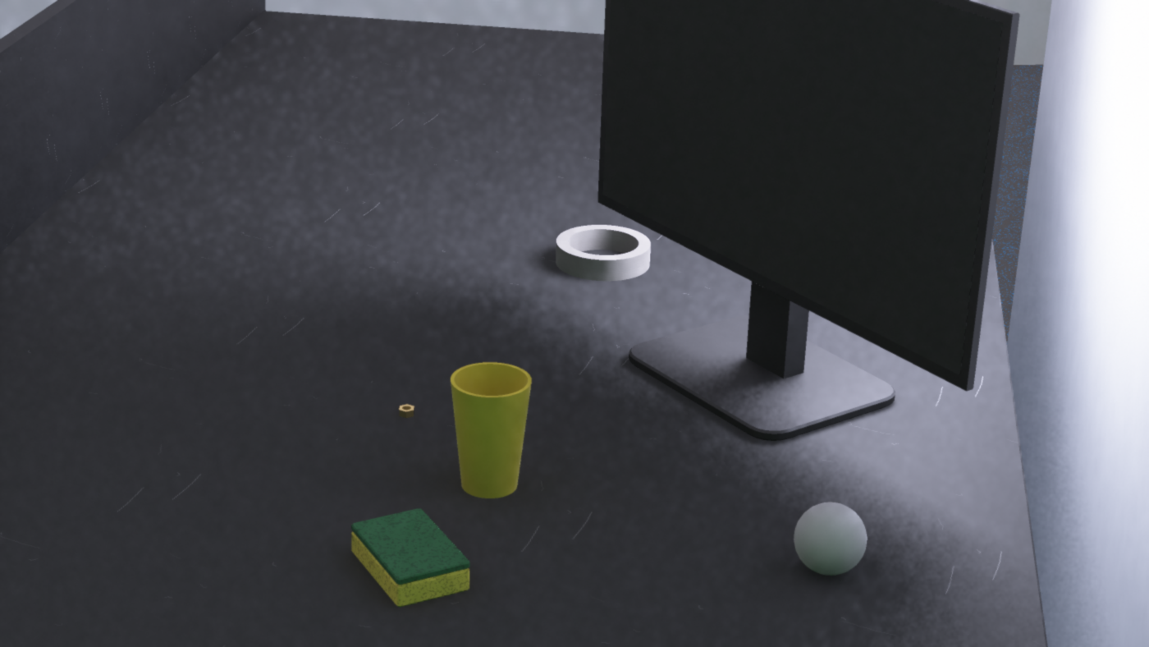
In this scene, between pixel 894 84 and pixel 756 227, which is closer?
pixel 894 84

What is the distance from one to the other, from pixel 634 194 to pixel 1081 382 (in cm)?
58.9

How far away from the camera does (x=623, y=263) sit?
6.905 feet

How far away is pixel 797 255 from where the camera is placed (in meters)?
1.810

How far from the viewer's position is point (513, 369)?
5.505 ft

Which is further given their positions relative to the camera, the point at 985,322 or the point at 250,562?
the point at 985,322

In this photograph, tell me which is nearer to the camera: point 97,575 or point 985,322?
point 97,575

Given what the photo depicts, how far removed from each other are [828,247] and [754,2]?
227 mm

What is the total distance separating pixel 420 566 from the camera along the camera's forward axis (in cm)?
152.0

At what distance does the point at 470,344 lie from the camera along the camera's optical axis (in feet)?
6.407

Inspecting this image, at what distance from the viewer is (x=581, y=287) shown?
6.858 ft

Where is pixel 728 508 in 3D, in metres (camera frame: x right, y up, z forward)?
(0.128, -0.154, 1.670)

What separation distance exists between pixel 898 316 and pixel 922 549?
213mm

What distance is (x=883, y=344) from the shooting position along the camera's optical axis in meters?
1.741

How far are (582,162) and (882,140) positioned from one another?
0.800 m

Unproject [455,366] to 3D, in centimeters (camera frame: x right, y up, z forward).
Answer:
(-11.2, -4.1, 190.6)

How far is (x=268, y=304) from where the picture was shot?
202.6 centimetres
